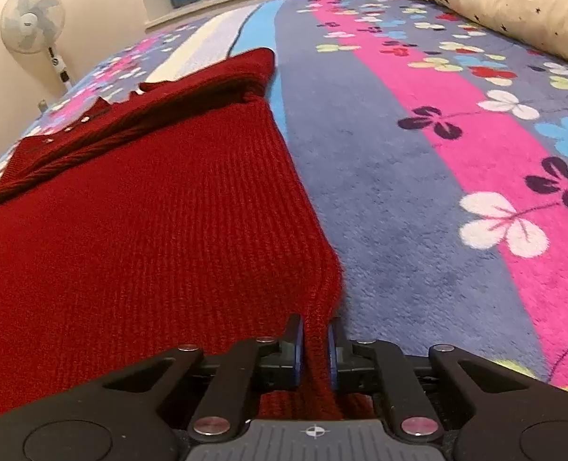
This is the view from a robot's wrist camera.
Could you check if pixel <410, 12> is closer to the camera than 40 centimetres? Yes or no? no
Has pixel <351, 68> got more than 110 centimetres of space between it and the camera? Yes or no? no
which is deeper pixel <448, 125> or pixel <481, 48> pixel <481, 48>
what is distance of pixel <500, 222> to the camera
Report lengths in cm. 20.0 centimetres
